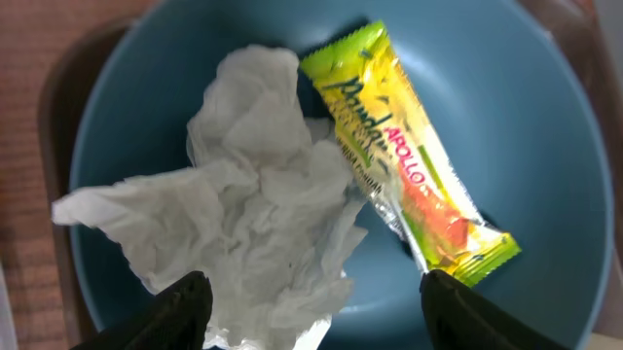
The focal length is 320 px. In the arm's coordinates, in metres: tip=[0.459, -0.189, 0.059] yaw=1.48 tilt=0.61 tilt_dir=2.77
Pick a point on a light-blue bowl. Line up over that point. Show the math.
Light-blue bowl: pixel (494, 79)
Going straight down, the gripper lands at: (300, 274)
Offset right in the image ~ 0.093 m
Offset up in the image ~ 0.088 m
Image right, in the arm's axes = (cos(yaw), sin(yaw)) = (cos(1.48), sin(1.48)) = (0.091, 0.996)
Image up, in the arm's axes = (-sin(yaw), cos(yaw)) = (-0.996, 0.091)
Move = offset right * image right + offset up * image up = 0.093 * (0.091, 0.996) + 0.088 * (-0.996, 0.091) = (-0.079, 0.101) m
Target = tip + move = (0.459, -0.189) + (-0.079, 0.101) = (0.380, -0.088) m
Distance to move = sqrt((-0.079)**2 + 0.101**2) = 0.128 m
Lined up to begin with (within 0.02 m)? 0.128 >= 0.02, so no
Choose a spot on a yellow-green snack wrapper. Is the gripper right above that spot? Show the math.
Yellow-green snack wrapper: pixel (387, 140)
Going straight down, the gripper lands at: (300, 274)
Offset right in the image ~ 0.040 m
Offset up in the image ~ 0.056 m
Image right, in the arm's axes = (cos(yaw), sin(yaw)) = (cos(1.48), sin(1.48)) = (0.091, 0.996)
Image up, in the arm's axes = (-sin(yaw), cos(yaw)) = (-0.996, 0.091)
Move = offset right * image right + offset up * image up = 0.040 * (0.091, 0.996) + 0.056 * (-0.996, 0.091) = (-0.052, 0.045) m
Target = tip + move = (0.459, -0.189) + (-0.052, 0.045) = (0.407, -0.144) m
Distance to move = sqrt((-0.052)**2 + 0.045**2) = 0.069 m
Lined up (within 0.02 m)? 0.069 >= 0.02, so no
